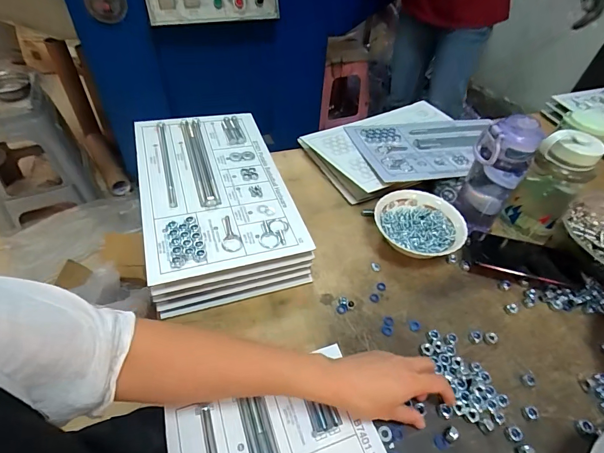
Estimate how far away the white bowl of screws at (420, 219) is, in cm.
61.7
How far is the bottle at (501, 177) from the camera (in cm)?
59.5
